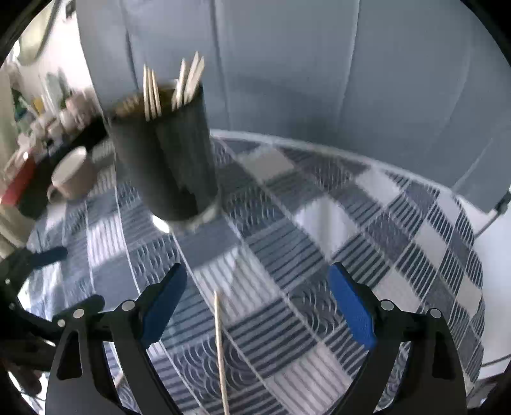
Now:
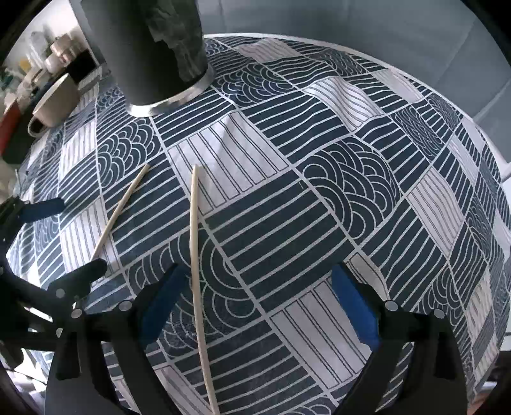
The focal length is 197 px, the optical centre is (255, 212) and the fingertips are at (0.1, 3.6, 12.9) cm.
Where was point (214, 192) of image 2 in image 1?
[229, 309]
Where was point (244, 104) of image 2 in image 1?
[248, 235]
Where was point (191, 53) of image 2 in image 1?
[205, 189]
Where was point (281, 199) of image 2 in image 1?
[273, 315]
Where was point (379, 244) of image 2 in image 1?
[336, 339]
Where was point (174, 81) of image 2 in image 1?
[192, 210]
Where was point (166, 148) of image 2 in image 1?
[191, 272]
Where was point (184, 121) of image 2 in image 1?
[203, 247]
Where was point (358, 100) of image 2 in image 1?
[337, 223]
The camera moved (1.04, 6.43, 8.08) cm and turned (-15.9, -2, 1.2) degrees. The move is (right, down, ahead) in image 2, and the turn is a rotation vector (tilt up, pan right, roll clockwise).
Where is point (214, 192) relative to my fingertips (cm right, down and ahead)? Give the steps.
In image 1: (229, 309)
Lens distortion: too large to triangulate
Estimated depth: about 13.6 cm
Right of the camera = (x - centre x) * depth / focal length = (214 - 255) * 13.6 / 197 = -2.8 cm
Down from the camera = (y - centre y) * depth / focal length = (192 - 212) * 13.6 / 197 = -1.4 cm
From the fingertips = (right, down, depth) - fingertips = (-2.8, -1.4, 13.6) - (0.1, 3.6, 12.9) = (-2.9, -5.0, 0.7) cm
If I closed now, would that point be between the fingertips? no
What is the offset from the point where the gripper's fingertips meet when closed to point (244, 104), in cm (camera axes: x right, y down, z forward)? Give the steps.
In image 1: (248, 235)
Lens distortion: too large to triangulate
Estimated depth: about 16.7 cm
Right of the camera: about -1.1 cm
Down from the camera: about -10.3 cm
From the fingertips = (right, down, depth) - fingertips = (-1.1, -10.3, 16.7) - (0.1, 3.6, 12.9) = (-1.2, -13.9, 3.8) cm
If I closed now, would that point be between the fingertips? no
